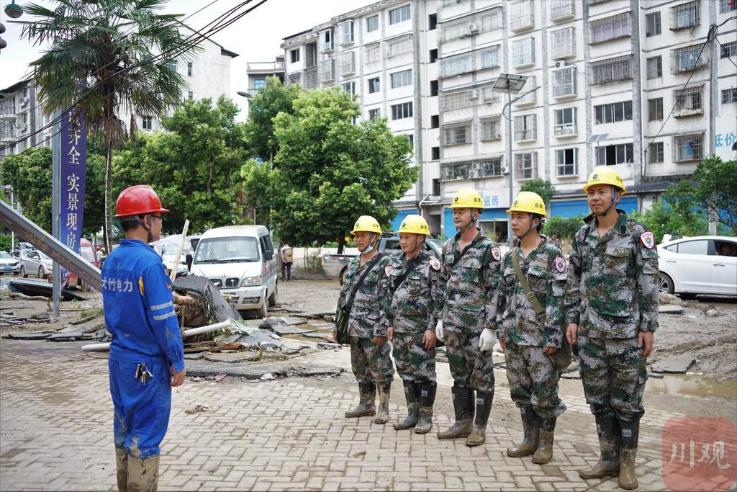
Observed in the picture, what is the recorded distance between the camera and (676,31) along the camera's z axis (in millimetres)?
33688

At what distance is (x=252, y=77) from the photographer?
247 ft

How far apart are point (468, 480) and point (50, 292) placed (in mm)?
19346

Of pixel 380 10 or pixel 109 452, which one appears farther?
pixel 380 10

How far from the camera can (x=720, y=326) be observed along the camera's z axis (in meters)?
12.6

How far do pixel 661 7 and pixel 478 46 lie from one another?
1155 cm

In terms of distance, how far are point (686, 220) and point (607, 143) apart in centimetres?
1561

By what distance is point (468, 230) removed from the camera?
5.61 meters

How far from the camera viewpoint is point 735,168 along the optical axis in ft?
60.5

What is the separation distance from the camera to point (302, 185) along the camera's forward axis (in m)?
27.3

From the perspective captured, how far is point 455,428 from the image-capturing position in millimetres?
5723

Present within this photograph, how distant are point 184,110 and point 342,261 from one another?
1246 cm

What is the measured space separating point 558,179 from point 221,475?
3640 cm

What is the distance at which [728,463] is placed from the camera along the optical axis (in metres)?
4.97

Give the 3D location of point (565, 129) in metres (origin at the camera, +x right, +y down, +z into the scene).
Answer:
(11.46, -6.79, 38.22)

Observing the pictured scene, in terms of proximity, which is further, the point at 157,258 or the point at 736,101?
the point at 736,101

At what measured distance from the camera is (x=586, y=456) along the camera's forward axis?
5.20m

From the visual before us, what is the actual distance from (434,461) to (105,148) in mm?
14232

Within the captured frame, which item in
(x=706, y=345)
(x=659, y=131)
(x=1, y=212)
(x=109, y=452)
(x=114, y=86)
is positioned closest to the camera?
(x=109, y=452)

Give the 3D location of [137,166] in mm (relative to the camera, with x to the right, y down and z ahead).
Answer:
(-12038, -4131, 34250)

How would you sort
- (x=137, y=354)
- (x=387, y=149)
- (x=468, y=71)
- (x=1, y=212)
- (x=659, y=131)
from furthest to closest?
(x=468, y=71) → (x=659, y=131) → (x=387, y=149) → (x=1, y=212) → (x=137, y=354)

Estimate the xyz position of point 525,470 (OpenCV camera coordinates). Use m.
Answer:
(1.17, 1.67, 4.87)

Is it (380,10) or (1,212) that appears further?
(380,10)
